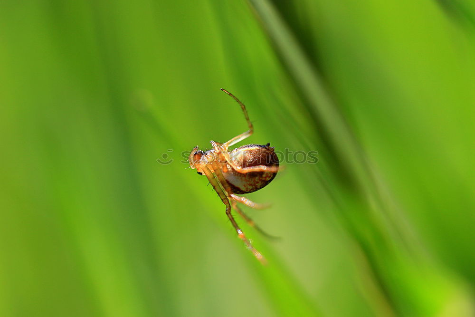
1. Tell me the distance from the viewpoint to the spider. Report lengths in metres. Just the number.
0.049
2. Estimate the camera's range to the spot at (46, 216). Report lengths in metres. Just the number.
0.053
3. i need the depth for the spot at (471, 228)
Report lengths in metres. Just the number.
0.038
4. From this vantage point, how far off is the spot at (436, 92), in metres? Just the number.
0.042
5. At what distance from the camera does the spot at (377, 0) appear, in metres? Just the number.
0.045
